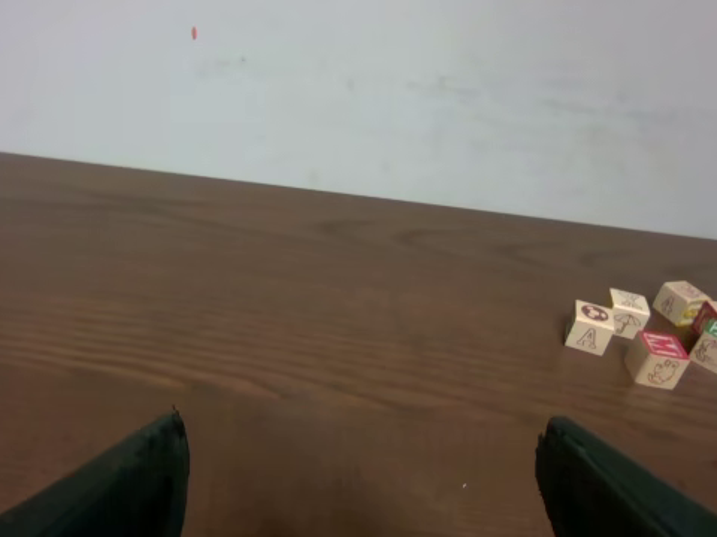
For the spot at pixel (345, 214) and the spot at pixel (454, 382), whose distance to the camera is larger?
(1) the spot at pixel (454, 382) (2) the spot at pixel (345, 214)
(2) the spot at pixel (345, 214)
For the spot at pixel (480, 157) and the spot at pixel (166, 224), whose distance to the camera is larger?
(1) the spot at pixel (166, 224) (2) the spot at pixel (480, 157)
(2) the spot at pixel (480, 157)
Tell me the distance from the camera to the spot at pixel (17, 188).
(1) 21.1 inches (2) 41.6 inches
(1) 21.1 inches
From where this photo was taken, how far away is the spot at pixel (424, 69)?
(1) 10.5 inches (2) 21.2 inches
(2) 21.2 inches
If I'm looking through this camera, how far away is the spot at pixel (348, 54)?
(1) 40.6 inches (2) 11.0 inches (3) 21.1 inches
(3) 21.1 inches
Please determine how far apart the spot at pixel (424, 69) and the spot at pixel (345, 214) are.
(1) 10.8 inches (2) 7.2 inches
(2) 7.2 inches
